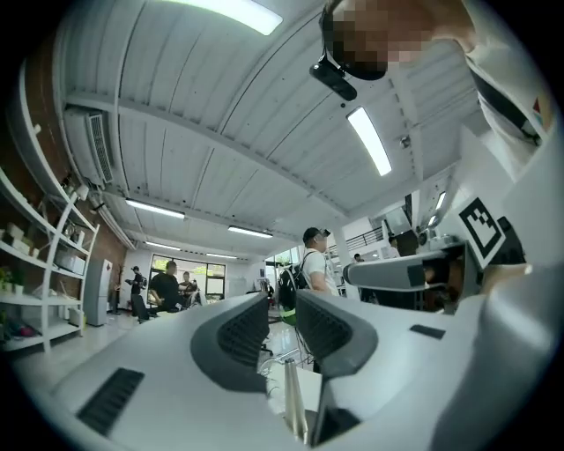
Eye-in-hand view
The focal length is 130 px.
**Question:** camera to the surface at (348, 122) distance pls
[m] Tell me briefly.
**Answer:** About 1.4 m from the camera.

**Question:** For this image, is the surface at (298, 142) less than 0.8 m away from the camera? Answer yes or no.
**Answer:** No

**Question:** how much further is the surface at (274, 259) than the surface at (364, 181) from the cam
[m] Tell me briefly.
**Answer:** Looks like 2.4 m.

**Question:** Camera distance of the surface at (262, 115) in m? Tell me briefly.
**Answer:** Somewhere near 1.3 m.

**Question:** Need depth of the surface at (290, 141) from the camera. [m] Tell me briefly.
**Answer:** Roughly 1.7 m from the viewpoint.

